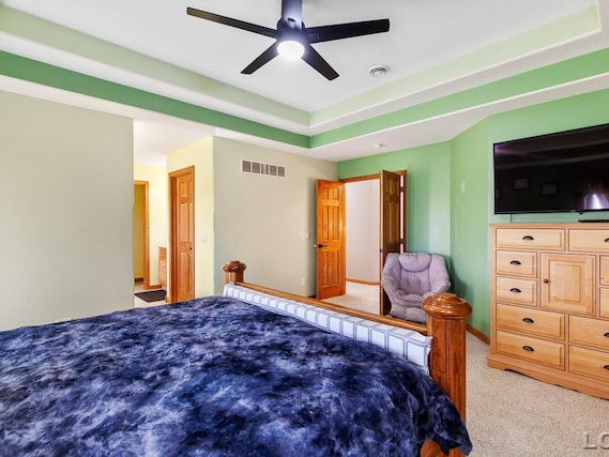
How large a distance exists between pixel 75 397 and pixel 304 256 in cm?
409

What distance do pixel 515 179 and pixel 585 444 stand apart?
79.3 inches

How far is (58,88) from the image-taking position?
2670 millimetres

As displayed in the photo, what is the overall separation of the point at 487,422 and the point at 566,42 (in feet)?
9.08

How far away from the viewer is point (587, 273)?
224cm

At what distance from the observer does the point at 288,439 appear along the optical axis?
0.85m

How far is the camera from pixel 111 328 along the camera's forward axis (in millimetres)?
1782

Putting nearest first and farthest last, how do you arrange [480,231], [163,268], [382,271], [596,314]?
[596,314], [480,231], [382,271], [163,268]

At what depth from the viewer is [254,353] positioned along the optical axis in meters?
1.37

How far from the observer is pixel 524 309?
8.37 feet

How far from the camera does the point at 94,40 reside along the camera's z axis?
2.60 metres

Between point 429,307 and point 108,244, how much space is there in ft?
10.5

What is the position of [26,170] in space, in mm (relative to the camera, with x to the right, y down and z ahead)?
(-2474, -515, 2793)

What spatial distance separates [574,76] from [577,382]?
2402 mm

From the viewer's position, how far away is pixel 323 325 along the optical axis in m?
1.77

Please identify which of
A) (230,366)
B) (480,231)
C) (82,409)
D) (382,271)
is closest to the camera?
(82,409)

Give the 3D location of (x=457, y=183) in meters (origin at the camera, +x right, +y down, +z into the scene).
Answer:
(2.03, -0.59, 3.92)

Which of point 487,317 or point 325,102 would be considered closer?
point 487,317

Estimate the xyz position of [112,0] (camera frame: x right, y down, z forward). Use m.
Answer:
(-1.34, -1.60, 2.17)

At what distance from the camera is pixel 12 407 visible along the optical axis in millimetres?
1003

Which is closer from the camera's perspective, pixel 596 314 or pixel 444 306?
pixel 444 306

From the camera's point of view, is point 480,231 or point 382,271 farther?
point 382,271

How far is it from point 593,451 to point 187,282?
15.2 ft
